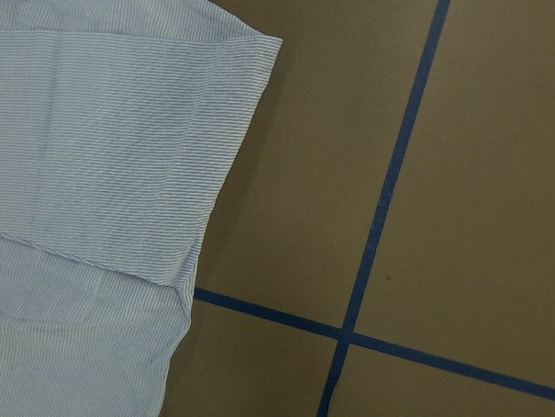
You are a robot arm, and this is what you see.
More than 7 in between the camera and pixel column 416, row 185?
yep
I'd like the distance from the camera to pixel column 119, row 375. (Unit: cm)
around 36.3 cm
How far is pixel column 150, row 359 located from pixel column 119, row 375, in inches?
around 1.2 in
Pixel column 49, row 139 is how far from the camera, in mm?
around 363 mm
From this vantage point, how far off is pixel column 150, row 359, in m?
around 0.362 m
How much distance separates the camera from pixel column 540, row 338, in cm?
around 35.2 cm
